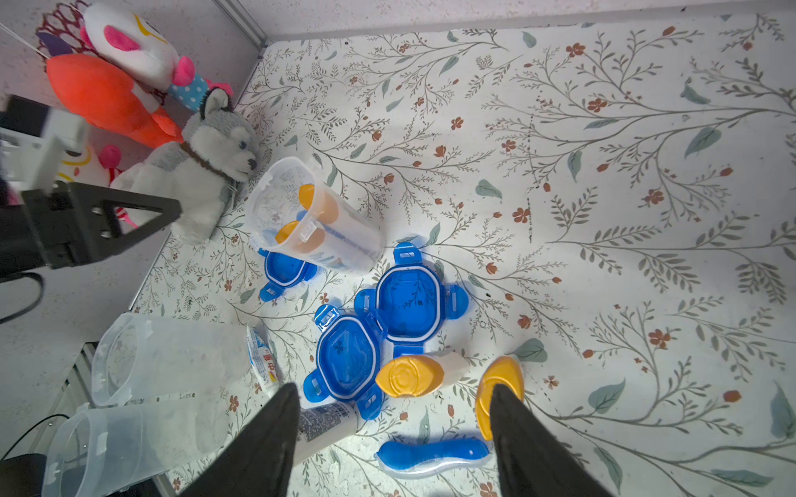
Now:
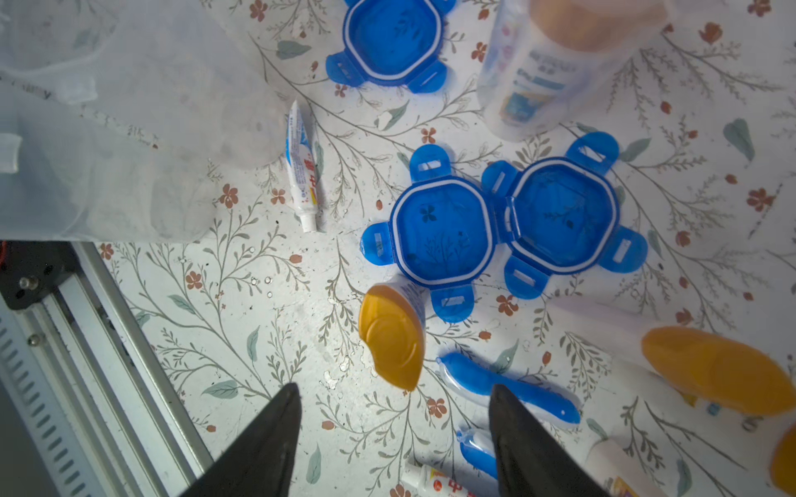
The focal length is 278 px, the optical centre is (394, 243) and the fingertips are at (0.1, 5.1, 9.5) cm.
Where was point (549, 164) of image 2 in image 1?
[388, 275]
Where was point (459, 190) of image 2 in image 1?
[347, 322]
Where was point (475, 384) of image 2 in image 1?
[403, 462]
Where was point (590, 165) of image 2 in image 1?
[410, 260]
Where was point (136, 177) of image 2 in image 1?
[186, 421]
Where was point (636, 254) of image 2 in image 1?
[462, 299]
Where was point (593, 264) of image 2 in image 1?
[441, 321]
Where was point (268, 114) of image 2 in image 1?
[242, 339]
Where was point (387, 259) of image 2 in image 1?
[324, 395]
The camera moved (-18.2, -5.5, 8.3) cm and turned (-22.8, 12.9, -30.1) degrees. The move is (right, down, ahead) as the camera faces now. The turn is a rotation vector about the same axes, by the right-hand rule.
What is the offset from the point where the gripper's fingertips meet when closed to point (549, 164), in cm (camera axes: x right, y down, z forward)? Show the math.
In image 1: (388, 275)
Lens distortion: small
With the camera's turn undone = (388, 275) rotated by (22.8, -12.9, 30.1) degrees = (338, 141)
Shift in x = 338 - 549 = -211 px
Pixels from centre = 338 - 394 = -56 px
Depth = (focal length * move right - pixels from centre * move ahead) / shift = (278 * (-18.2) - (-56) * 8.3) / (-211) = (-5059.6 - (-464.8)) / (-211) = -4594.8 / (-211) = 21.8 cm
Right of the camera ~ 12.2 cm
Down from the camera ~ -5.8 cm
From the fingertips = (right, down, depth) - fingertips = (12.2, -5.8, 21.8) - (0.1, 5.1, 9.5) = (12.1, -10.9, 12.3) cm
Is that point where the fingertips would close? no
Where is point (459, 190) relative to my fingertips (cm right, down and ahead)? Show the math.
In image 1: (347, 322)
Lens distortion: small
With the camera's turn undone = (347, 322) rotated by (22.8, -12.9, 30.1) degrees = (275, 162)
Shift in x = 275 - 459 = -184 px
Pixels from centre = 275 - 394 = -119 px
Depth = (focal length * move right - pixels from centre * move ahead) / shift = (278 * (-18.2) - (-119) * 8.3) / (-184) = (-5059.6 - (-987.7)) / (-184) = -4071.9 / (-184) = 22.1 cm
Right of the camera ~ 5.2 cm
Down from the camera ~ -3.9 cm
From the fingertips = (right, down, depth) - fingertips = (5.2, -3.9, 22.1) - (0.1, 5.1, 9.5) = (5.1, -9.0, 12.6) cm
Is that point where the fingertips would close? no
